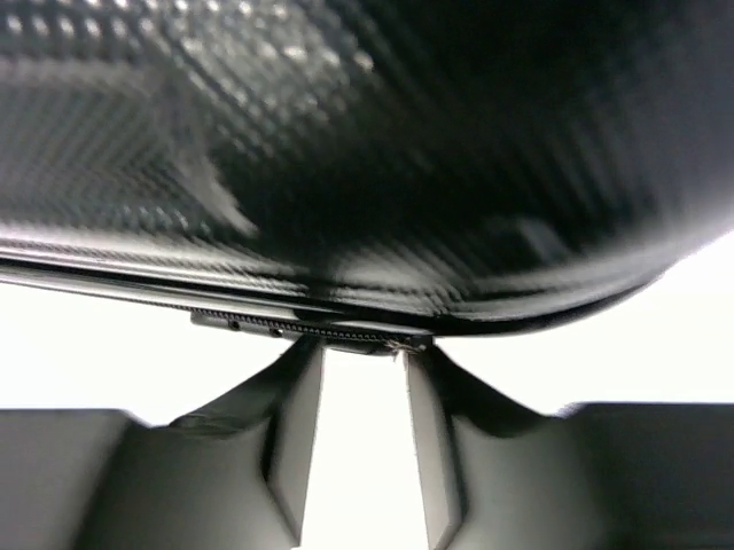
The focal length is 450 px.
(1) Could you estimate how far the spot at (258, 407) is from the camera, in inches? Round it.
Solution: around 3 inches
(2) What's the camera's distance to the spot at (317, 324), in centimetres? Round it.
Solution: around 12 centimetres
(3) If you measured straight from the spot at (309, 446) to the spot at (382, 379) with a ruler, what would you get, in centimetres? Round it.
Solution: around 12 centimetres
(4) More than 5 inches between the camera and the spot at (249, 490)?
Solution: no
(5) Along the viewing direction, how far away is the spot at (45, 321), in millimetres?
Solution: around 271 millimetres
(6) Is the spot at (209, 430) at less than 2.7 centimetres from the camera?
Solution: no
